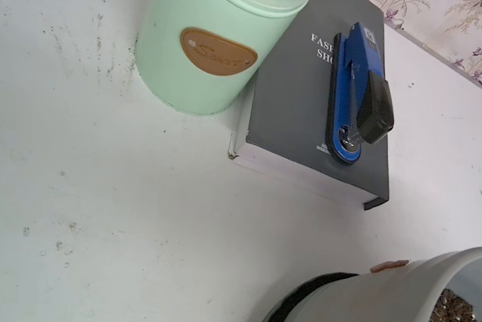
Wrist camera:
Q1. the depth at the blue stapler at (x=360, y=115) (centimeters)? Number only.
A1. 33.9

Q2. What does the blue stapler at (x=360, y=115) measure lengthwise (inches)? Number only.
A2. 5.3

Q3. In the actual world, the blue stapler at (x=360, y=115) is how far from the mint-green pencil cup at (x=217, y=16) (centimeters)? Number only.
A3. 15.9

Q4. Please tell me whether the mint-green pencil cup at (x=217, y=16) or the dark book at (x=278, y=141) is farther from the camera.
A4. dark book

